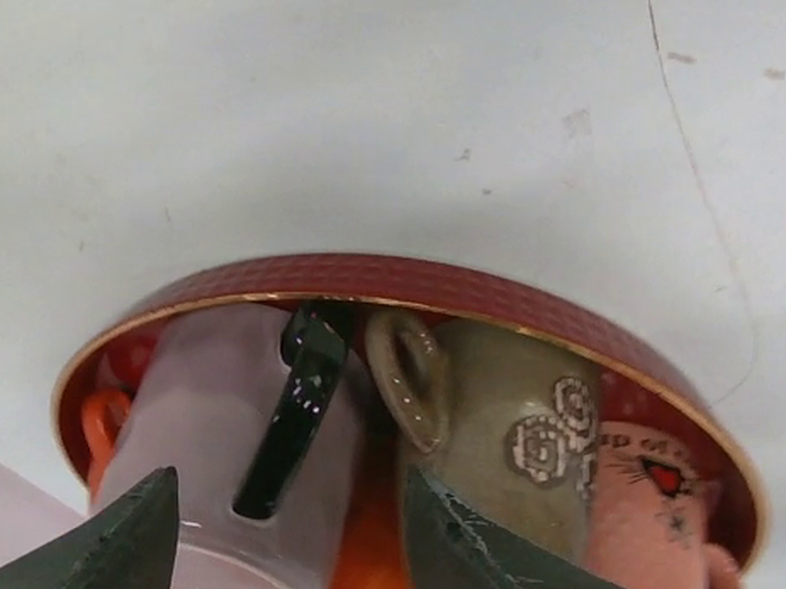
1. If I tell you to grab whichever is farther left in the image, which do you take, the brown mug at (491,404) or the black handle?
the black handle
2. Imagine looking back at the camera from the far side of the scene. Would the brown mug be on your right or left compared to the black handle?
left
